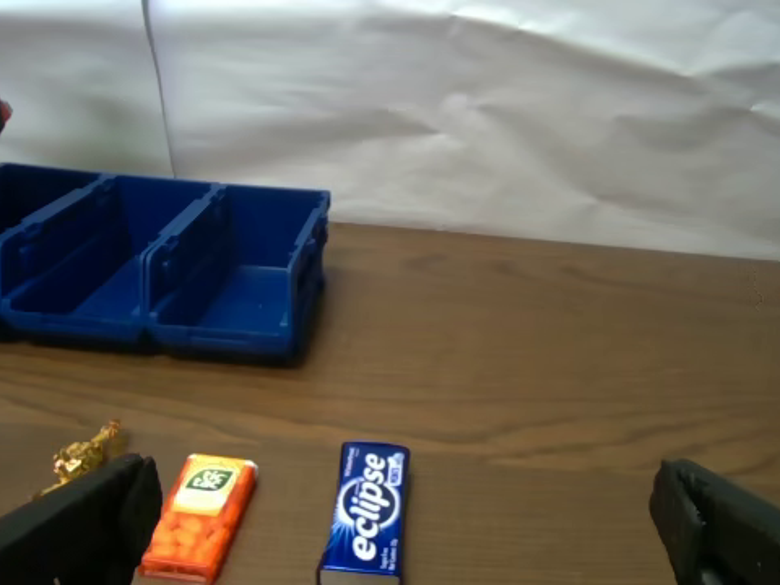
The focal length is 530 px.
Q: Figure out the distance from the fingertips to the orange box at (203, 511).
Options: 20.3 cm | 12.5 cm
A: 20.3 cm
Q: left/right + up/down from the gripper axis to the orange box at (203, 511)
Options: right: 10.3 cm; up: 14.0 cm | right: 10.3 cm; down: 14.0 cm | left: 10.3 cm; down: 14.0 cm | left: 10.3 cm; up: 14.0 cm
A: left: 10.3 cm; down: 14.0 cm
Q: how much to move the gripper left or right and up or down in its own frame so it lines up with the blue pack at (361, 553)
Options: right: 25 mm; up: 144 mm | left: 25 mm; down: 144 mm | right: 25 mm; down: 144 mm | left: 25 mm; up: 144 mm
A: left: 25 mm; down: 144 mm
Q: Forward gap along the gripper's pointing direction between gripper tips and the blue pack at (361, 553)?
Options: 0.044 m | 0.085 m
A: 0.085 m
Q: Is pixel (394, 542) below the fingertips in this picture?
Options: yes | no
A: yes
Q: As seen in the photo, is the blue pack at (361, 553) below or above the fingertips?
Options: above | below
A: below
